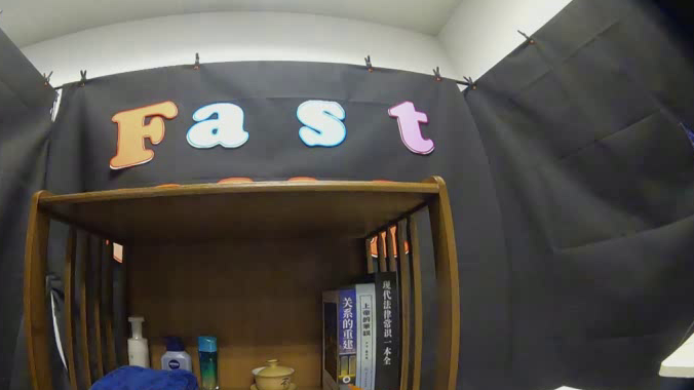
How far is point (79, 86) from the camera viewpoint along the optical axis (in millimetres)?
1308

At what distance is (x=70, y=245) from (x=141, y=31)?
2174 mm

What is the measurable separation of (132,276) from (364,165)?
0.985m

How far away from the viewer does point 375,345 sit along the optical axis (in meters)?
0.512

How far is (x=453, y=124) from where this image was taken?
162.7cm

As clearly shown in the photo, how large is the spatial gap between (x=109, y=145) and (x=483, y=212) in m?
1.656

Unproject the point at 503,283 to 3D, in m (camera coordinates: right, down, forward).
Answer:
(0.692, 0.381, 1.290)

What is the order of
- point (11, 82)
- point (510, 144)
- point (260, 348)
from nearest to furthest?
point (260, 348) → point (11, 82) → point (510, 144)

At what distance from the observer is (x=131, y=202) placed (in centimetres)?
39.2

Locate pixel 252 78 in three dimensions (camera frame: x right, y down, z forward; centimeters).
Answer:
(-40.6, -65.5, 148.4)

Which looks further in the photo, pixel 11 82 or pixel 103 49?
pixel 103 49

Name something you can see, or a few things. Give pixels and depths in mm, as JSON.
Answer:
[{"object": "small blue-capped bottle", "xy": [176, 355], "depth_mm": 540}, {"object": "lidded tea bowl", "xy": [272, 377], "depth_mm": 535}, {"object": "white pump bottle", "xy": [138, 344], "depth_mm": 538}, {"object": "folded blue towel", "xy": [136, 387], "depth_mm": 386}]

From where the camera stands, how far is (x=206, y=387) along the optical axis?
541 mm

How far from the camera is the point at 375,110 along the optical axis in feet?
5.016

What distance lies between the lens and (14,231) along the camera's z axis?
0.762m

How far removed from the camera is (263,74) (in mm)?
1510

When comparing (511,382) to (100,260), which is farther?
(511,382)

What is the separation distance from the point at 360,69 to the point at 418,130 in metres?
0.487
